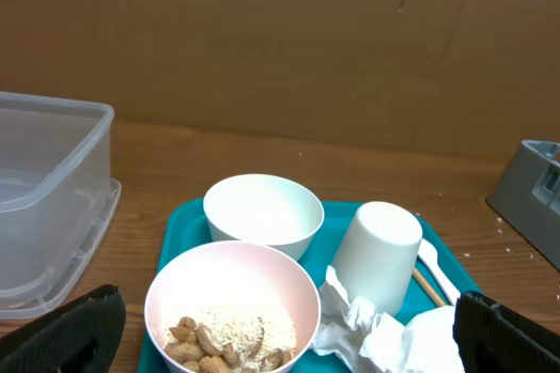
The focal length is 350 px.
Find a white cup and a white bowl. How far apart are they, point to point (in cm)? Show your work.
White cup: at (373, 264), depth: about 27.9 cm
White bowl: at (262, 208), depth: about 38.7 cm
Gap in the image plane: about 10.4 cm
Depth gap = 38.7 - 27.9 = 10.8 cm
Total distance = sqrt(gap in the image plane^2 + depth gap^2) = sqrt(10.4^2 + 10.8^2) = 15.0 cm
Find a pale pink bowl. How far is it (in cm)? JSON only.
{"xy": [229, 269], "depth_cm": 28.5}
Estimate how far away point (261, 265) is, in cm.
28.5
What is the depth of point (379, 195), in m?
0.503
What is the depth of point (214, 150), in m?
0.540
